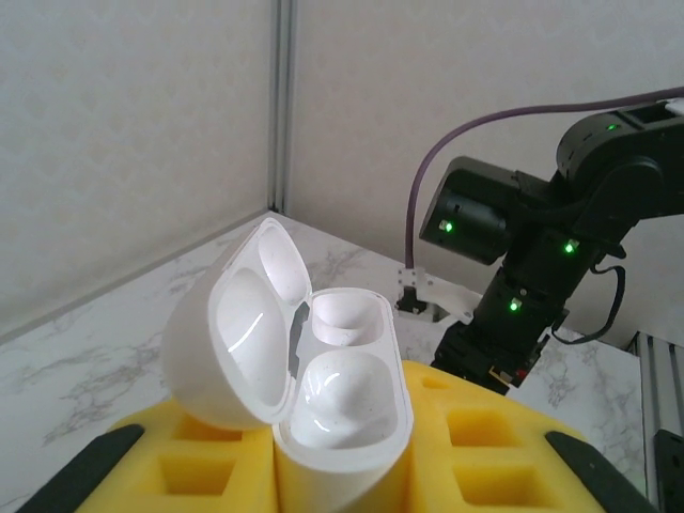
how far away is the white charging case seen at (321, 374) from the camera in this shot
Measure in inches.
2.9 in
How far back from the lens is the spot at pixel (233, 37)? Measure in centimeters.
68.7 cm
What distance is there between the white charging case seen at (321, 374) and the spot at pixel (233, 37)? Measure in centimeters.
74.3 cm
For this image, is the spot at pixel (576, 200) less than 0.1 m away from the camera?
no
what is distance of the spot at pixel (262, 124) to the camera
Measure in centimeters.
83.0 cm
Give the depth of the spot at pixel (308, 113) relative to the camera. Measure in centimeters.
83.0 cm
